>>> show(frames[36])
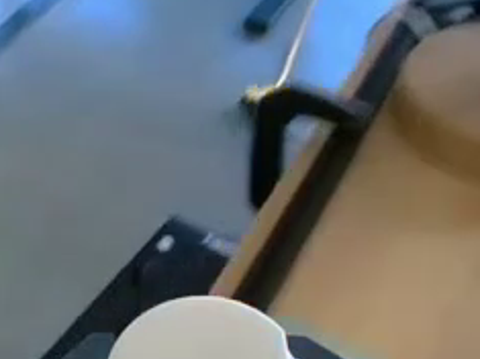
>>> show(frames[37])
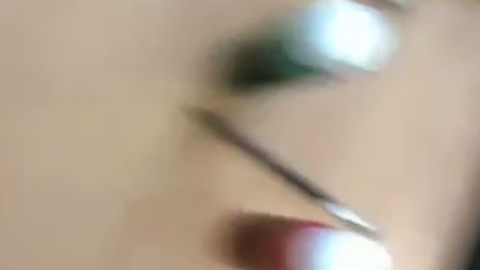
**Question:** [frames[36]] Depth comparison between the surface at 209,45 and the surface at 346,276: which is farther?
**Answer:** The surface at 209,45.

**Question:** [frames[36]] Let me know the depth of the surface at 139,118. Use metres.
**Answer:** 1.80 metres from the camera.

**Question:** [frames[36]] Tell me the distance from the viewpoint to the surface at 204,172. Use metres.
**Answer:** 1.68 metres.

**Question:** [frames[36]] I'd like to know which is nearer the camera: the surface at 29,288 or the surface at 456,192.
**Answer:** It's the surface at 456,192.

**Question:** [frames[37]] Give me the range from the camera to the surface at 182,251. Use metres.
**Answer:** About 0.30 metres from the camera.

